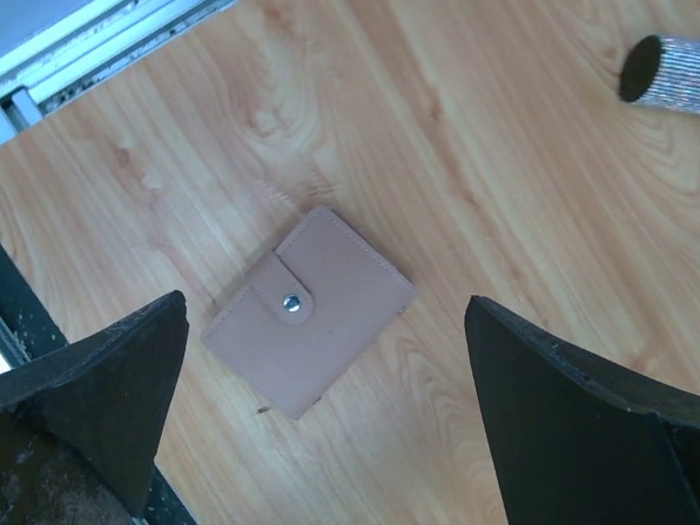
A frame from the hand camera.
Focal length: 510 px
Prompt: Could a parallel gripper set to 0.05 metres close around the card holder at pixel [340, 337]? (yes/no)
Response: no

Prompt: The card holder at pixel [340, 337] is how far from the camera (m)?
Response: 0.297

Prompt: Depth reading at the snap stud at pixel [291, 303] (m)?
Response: 0.286

